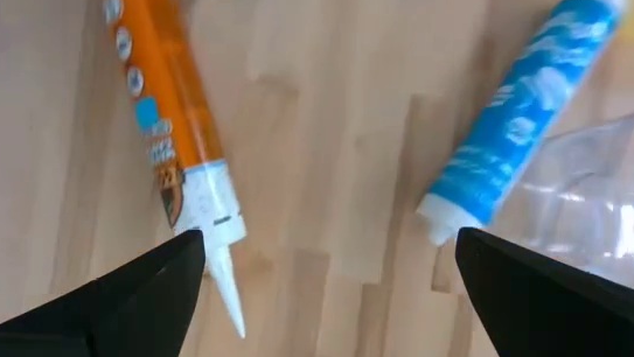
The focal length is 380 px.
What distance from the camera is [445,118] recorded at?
313mm

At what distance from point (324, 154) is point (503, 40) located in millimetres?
179

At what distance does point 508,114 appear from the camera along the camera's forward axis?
0.929ft

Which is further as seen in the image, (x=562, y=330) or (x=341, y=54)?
(x=341, y=54)

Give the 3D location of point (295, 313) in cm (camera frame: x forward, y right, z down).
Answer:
(29.7, -1.7, 10.7)

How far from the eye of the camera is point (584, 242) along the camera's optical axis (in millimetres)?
334

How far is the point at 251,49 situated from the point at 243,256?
0.16 m

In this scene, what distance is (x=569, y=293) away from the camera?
0.07m

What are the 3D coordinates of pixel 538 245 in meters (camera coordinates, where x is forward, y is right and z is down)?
(0.326, 0.188, 0.057)

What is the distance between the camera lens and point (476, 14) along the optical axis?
12.42 inches

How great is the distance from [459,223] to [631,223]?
190 millimetres

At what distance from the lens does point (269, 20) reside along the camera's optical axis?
0.29 metres

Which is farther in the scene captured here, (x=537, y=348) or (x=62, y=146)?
(x=62, y=146)

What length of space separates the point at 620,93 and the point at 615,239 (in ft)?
0.42

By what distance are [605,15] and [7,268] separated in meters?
0.47

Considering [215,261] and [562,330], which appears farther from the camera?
[215,261]

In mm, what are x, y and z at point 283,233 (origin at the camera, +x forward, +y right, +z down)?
(295, -27, 43)

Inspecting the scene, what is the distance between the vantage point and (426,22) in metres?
0.31

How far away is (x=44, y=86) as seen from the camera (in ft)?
0.88

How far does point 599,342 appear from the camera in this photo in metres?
0.06

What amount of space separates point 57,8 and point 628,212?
0.49m
